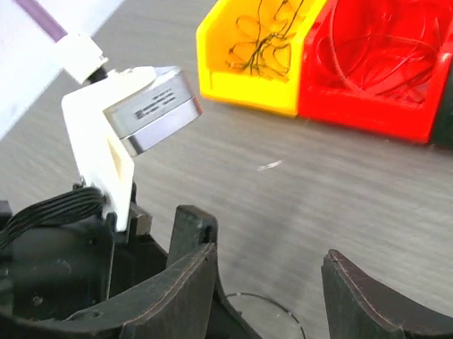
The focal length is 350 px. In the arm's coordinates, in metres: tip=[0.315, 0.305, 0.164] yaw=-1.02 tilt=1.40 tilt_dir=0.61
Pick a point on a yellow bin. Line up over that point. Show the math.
Yellow bin: pixel (250, 40)
Spot straight below the gripper: (324, 325)
Offset right in the picture ≈ -0.056 m
Offset up in the picture ≈ 0.307 m
Picture right, in the arm's axes = (cos(yaw), sin(yaw)) = (cos(-1.02), sin(-1.02)) = (0.523, -0.852)
Picture up, in the arm's axes = (-sin(yaw), cos(yaw)) = (0.852, 0.523)
Move = offset right × picture right + offset up × picture up = -0.056 × (0.523, -0.852) + 0.307 × (0.852, 0.523) = (0.232, 0.208) m
Target = tip + move = (0.315, 0.305) + (0.232, 0.208) = (0.547, 0.513) m
Distance to move = √(0.232² + 0.208²) = 0.312 m
Already lined up (within 0.02 m)? 0.312 ≥ 0.02, so no
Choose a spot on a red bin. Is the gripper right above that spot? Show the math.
Red bin: pixel (377, 55)
Spot straight below the gripper: (324, 325)
Offset right in the picture ≈ 0.077 m
Offset up in the picture ≈ 0.266 m
Picture right, in the arm's axes = (cos(yaw), sin(yaw)) = (cos(-1.02), sin(-1.02)) = (0.523, -0.852)
Picture up, in the arm's axes = (-sin(yaw), cos(yaw)) = (0.852, 0.523)
Move = offset right × picture right + offset up × picture up = 0.077 × (0.523, -0.852) + 0.266 × (0.852, 0.523) = (0.267, 0.074) m
Target = tip + move = (0.315, 0.305) + (0.267, 0.074) = (0.582, 0.379) m
Distance to move = √(0.267² + 0.074²) = 0.277 m
Lined up (within 0.02 m)? 0.277 ≥ 0.02, so no
